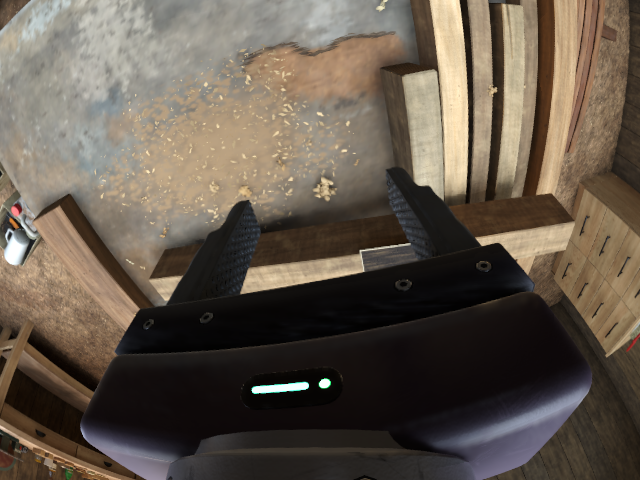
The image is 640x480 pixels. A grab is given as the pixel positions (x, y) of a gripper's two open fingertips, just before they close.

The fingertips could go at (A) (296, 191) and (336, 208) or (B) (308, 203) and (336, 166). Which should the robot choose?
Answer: B

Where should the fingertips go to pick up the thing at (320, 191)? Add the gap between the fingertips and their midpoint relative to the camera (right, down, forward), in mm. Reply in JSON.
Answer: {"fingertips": [[306, 193], [341, 182]], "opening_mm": 55, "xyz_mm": [6, -78, 449]}

